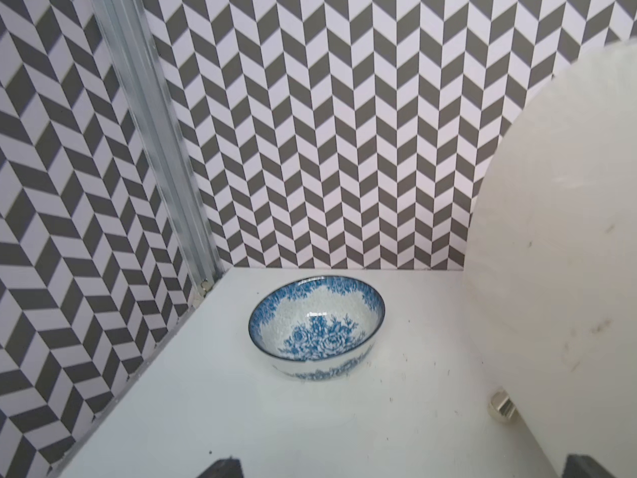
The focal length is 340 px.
**Of the spot at pixel 583,133 and the spot at pixel 0,38, which sits deeper in the scene?**
the spot at pixel 0,38

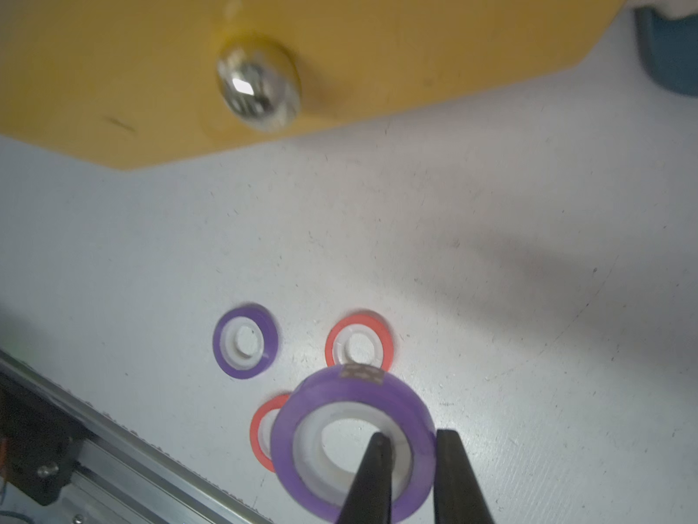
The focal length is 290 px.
**Of the spot at pixel 275,180 and the spot at pixel 519,203, which sits deeper in the scene?**
the spot at pixel 275,180

